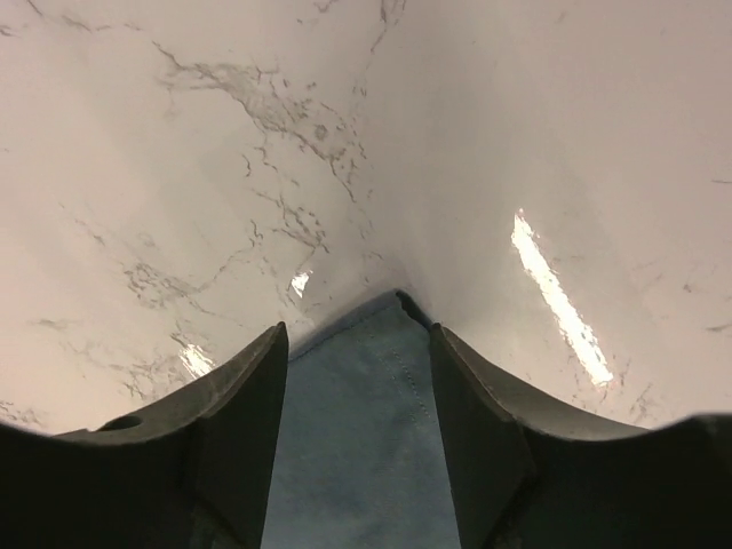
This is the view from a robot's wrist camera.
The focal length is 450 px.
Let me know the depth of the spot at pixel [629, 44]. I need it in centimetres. 12.4 cm
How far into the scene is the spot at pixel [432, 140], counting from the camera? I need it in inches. 5.5 in
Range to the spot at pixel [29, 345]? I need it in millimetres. 195 mm
